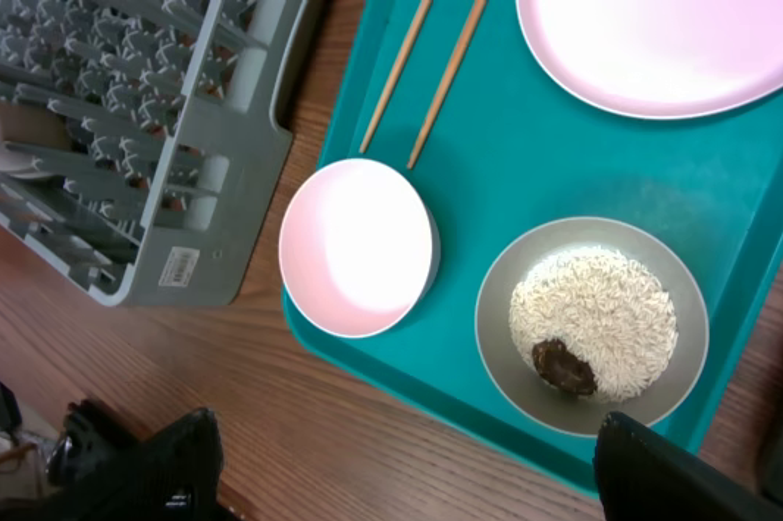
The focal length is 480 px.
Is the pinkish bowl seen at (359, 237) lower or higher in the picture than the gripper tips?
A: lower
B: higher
B
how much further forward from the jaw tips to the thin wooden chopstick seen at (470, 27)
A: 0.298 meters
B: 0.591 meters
A
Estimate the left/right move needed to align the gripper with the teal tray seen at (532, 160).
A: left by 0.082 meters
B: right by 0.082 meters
B
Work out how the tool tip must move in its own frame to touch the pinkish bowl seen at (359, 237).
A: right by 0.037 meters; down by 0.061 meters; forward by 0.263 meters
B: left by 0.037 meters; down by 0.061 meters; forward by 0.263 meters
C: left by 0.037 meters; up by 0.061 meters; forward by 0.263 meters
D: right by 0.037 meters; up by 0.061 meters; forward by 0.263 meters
B
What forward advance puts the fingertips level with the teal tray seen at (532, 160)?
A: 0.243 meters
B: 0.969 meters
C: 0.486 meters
A
